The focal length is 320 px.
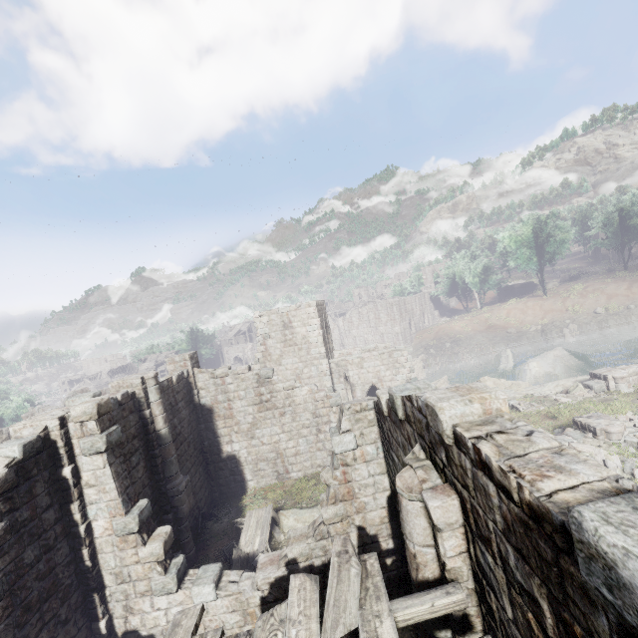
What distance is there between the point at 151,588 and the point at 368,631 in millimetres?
8917

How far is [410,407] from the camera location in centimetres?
510

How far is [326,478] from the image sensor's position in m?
9.21

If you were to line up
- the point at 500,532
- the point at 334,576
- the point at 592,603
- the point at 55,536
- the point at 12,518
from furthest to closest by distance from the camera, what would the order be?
the point at 55,536 → the point at 12,518 → the point at 334,576 → the point at 500,532 → the point at 592,603

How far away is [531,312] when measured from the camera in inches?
1829

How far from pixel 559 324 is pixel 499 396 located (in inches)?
1941

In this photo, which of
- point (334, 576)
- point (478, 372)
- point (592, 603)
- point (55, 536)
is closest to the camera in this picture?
point (592, 603)

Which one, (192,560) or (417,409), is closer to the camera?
(417,409)

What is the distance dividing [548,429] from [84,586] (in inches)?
778

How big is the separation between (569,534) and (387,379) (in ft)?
72.3

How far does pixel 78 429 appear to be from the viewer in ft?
29.1

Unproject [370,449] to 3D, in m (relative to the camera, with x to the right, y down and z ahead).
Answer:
(1.46, 3.70, 9.08)

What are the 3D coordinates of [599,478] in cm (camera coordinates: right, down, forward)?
(196, 112, 222)

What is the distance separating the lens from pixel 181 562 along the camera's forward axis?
9469mm

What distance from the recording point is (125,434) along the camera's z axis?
11664mm

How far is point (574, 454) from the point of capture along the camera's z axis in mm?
2551

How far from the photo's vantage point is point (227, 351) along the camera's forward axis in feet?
233

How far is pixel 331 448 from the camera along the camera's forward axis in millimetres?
18406

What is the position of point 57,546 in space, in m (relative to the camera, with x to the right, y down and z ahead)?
(-6.68, 5.81, 8.14)

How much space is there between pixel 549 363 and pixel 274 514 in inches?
1204

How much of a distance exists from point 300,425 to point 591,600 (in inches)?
678

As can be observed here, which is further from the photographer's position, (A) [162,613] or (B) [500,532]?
(A) [162,613]

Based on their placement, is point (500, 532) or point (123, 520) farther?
point (123, 520)
